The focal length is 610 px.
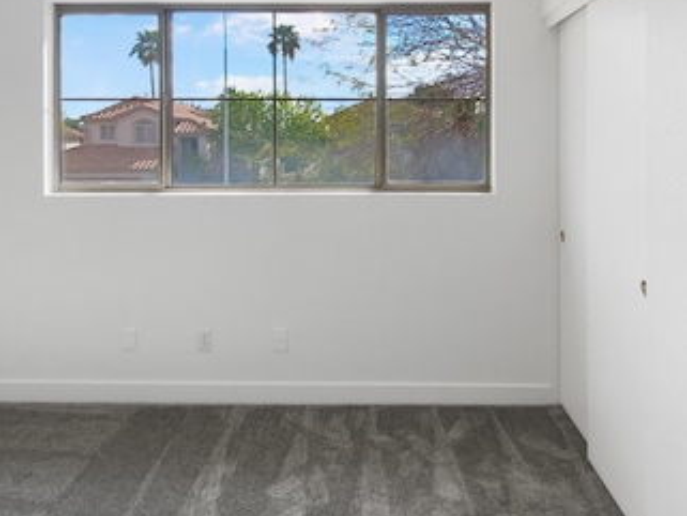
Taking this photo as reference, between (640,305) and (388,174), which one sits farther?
(388,174)

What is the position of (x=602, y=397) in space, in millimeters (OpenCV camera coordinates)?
(1096, 565, 2648)

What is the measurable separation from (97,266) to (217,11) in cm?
154

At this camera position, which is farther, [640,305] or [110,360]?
[110,360]

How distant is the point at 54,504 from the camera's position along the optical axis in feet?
8.69

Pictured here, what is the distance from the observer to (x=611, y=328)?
8.24ft

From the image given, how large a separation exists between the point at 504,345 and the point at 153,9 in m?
2.66

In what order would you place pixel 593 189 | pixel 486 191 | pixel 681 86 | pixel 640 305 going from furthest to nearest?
1. pixel 486 191
2. pixel 593 189
3. pixel 640 305
4. pixel 681 86

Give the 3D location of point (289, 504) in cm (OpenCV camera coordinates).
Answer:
(-20, 93, 259)

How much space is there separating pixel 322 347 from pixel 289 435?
1.61ft

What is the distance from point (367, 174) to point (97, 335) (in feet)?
5.57

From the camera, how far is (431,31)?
3207 mm

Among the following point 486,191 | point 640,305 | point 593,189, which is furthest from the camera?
point 486,191

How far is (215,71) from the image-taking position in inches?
131

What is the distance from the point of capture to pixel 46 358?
3531 mm

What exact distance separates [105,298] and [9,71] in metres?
1.33

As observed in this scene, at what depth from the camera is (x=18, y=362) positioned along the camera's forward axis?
3545 millimetres

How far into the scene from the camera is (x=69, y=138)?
3.46 m

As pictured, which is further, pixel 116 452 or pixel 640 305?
pixel 116 452

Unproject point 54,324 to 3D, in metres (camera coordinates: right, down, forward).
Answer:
(-1.55, 0.33, 3.49)

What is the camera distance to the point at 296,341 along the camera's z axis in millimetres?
3426

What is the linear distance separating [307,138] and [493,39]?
115cm

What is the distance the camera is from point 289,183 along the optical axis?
340 centimetres
